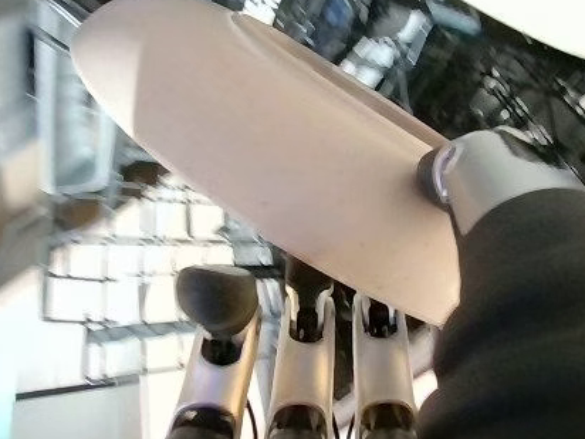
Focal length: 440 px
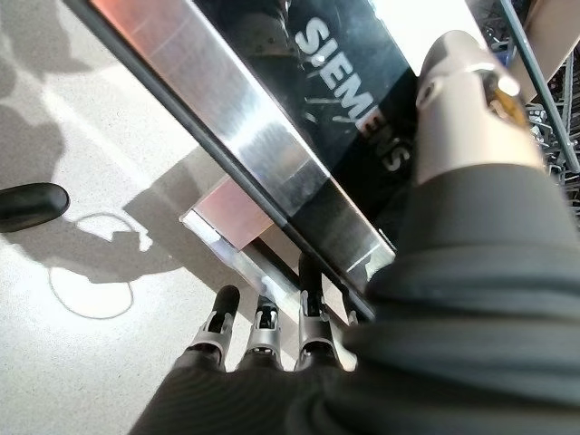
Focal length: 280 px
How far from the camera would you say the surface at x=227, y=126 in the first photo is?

11.2 cm

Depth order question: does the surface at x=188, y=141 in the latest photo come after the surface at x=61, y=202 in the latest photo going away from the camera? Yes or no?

yes

